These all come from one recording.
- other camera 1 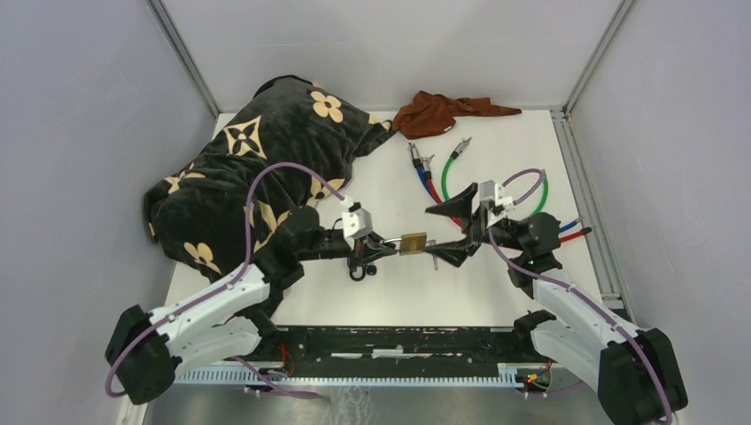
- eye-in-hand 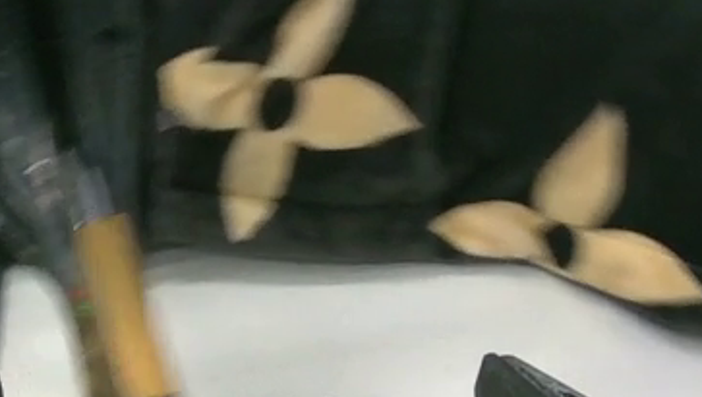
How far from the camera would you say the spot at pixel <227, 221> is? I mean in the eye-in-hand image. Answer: 532 mm.
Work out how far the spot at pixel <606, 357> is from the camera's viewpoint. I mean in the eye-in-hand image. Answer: 493 mm.
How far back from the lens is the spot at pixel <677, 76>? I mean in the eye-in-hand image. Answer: 476 mm.
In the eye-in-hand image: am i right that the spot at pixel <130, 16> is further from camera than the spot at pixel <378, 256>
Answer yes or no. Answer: No.
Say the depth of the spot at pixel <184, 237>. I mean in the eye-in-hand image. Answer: 535 mm.
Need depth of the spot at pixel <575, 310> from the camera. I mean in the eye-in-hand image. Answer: 523 mm.
